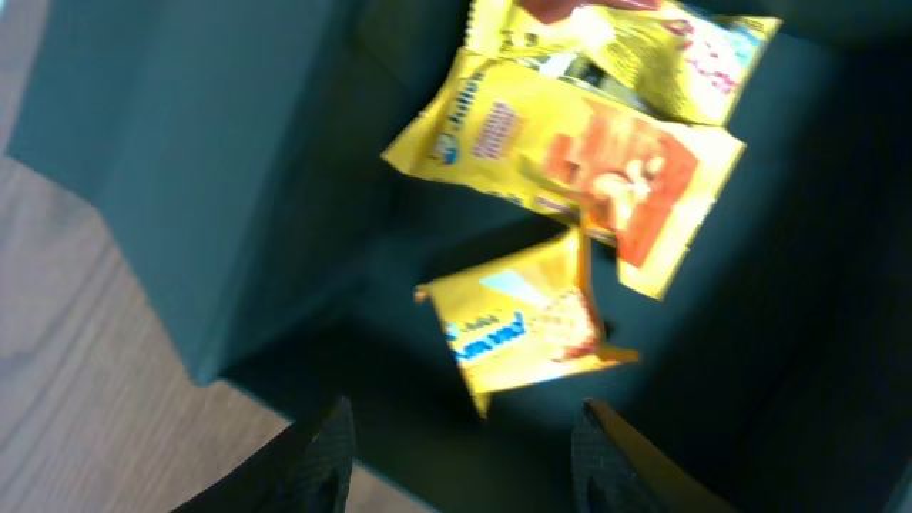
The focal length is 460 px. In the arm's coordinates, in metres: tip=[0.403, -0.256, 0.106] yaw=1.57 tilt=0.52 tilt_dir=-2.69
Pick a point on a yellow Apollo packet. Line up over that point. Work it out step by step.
Yellow Apollo packet: pixel (515, 305)
Going straight down, the gripper lands at: (511, 346)
Error right in the picture ≈ 0.001 m
Error up in the picture ≈ 0.016 m
Picture right, in the arm's axes = (cos(yaw), sin(yaw)) = (cos(1.57), sin(1.57)) = (0.001, 1.000)
Picture up, in the arm's axes = (-sin(yaw), cos(yaw)) = (-1.000, 0.001)
Move = error right × picture right + error up × picture up = 0.001 × (0.001, 1.000) + 0.016 × (-1.000, 0.001) = (-0.016, 0.001) m
Goal = tip + move = (0.403, -0.256) + (-0.016, 0.001) = (0.387, -0.255) m
Distance to move = √((-0.016)² + 0.001²) = 0.016 m
Lined up before the move (within 0.02 m)? 0.016 < 0.02, so yes
